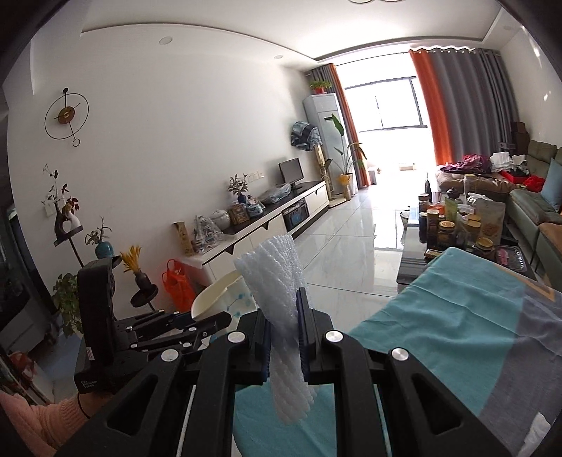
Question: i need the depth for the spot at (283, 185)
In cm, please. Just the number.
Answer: 250.4

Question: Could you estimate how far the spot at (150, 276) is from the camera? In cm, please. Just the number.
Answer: 149.6

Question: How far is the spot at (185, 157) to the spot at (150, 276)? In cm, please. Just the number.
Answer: 106.9

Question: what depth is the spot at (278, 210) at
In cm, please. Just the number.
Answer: 212.8

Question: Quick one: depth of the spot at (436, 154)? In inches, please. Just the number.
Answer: 99.1

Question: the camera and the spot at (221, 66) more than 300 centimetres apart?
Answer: no

